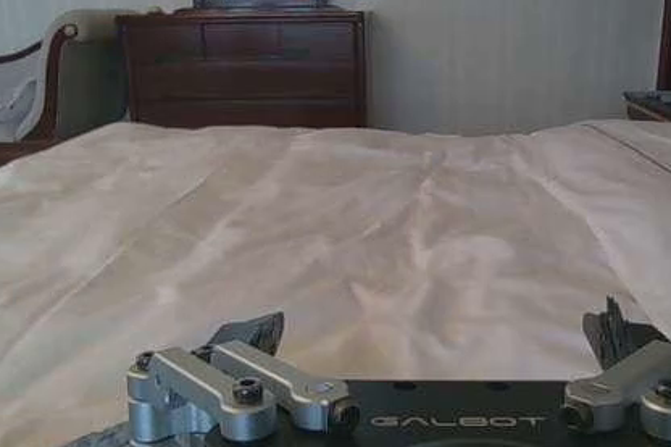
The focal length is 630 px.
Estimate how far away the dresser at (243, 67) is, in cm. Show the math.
Actual span ≈ 113.0 cm
Opposite edges: (128, 67), (365, 67)
Span in pixels = 365 − 128 = 237 px
Distance from the camera = focal length × actual span / span in pixels = 630 × 113.0 / 237 = 300.4 cm
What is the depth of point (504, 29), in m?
3.402
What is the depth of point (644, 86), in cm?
346.8
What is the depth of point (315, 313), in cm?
64.8
